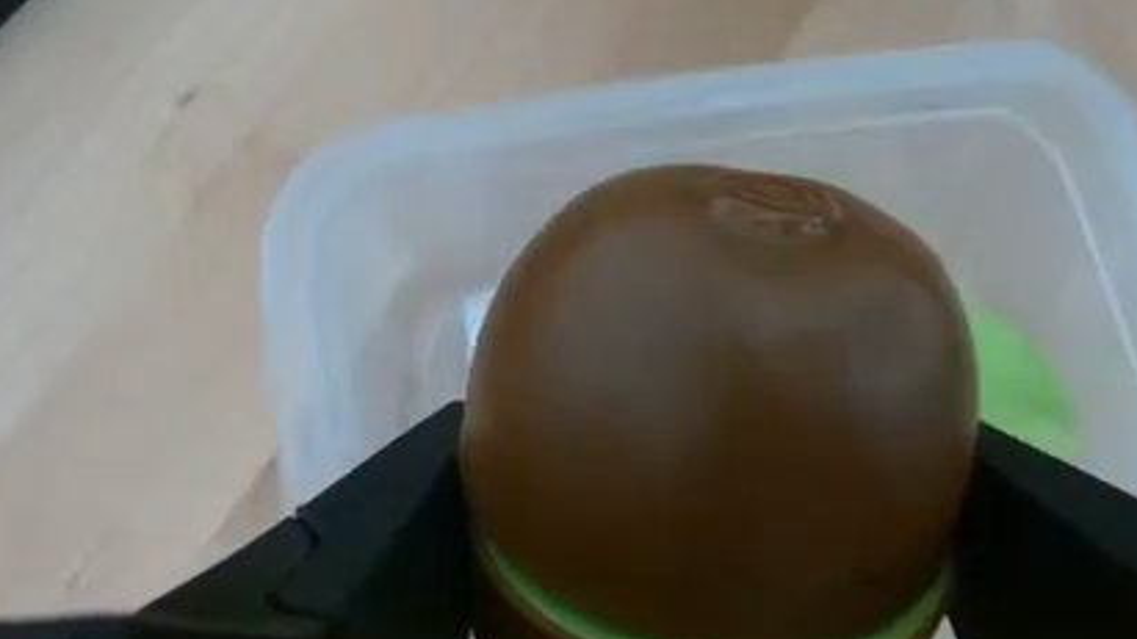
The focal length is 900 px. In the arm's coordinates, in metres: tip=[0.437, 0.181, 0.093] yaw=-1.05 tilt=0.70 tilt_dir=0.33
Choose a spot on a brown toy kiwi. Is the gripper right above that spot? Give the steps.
Brown toy kiwi: pixel (712, 443)
Spot straight below the gripper: (720, 455)
Gap right in the image: about -0.009 m
Gap up in the image: about -0.005 m
Image right, in the arm's axes = (cos(yaw), sin(yaw)) = (cos(-1.05), sin(-1.05)) = (0.498, -0.867)
Image up, in the arm's axes = (-sin(yaw), cos(yaw)) = (0.867, 0.498)
Move = gap right * image right + gap up * image up = -0.009 * (0.498, -0.867) + (-0.005) * (0.867, 0.498) = (-0.009, 0.005) m
Target = tip + move = (0.437, 0.181) + (-0.009, 0.005) = (0.428, 0.186) m
Length of the move = sqrt((-0.009)^2 + 0.005^2) = 0.010 m
Lined up (within 0.02 m)? 0.010 < 0.02, so yes
